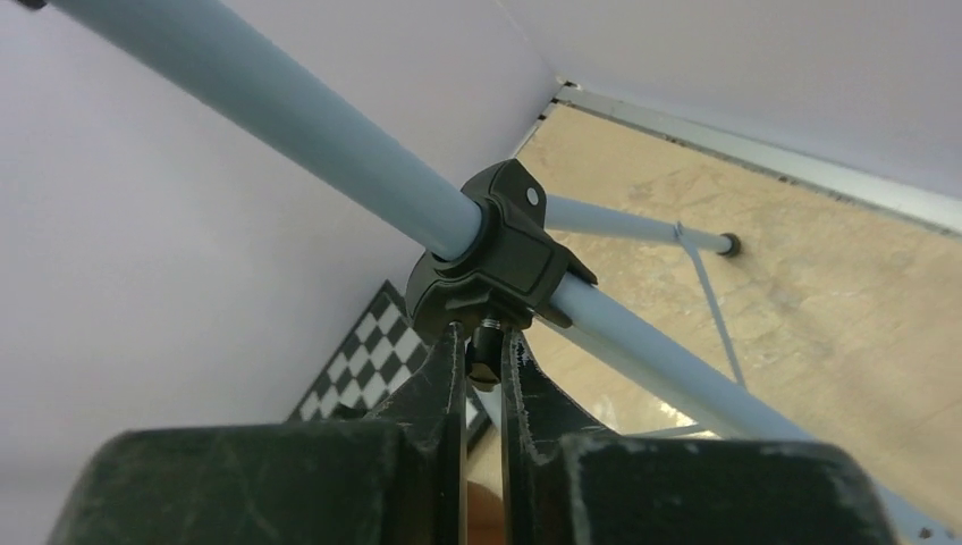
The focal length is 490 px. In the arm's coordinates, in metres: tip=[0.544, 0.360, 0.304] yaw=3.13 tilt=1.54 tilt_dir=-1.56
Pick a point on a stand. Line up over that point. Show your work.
Stand: at (188, 39)
Where the gripper would land: (752, 542)
Error right in the picture ≈ 0.018 m (measured parallel to the ground, though from here the point appears left of the landing spot)
Error up in the picture ≈ 0.008 m
Picture right, in the arm's axes = (cos(yaw), sin(yaw)) = (cos(3.13), sin(3.13)) = (-1.000, 0.012)
Picture up, in the arm's axes = (-sin(yaw), cos(yaw)) = (-0.012, -1.000)
Move = error right × picture right + error up × picture up = 0.018 × (-1.000, 0.012) + 0.008 × (-0.012, -1.000) = (-0.018, -0.008) m
Target = tip + move = (0.544, 0.360) + (-0.018, -0.008) = (0.526, 0.352) m
Length of the move = √((-0.018)² + (-0.008)²) = 0.01970 m
Already lined up (within 0.02 m)? 0.01970 < 0.02, so yes
